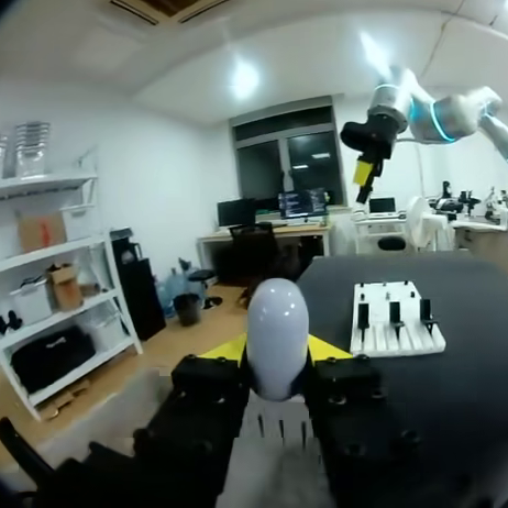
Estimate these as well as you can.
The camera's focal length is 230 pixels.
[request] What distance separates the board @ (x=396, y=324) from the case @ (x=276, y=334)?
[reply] 33 cm
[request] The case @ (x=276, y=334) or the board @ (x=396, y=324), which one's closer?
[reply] the case
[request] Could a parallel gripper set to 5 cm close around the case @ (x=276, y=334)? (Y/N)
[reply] Y
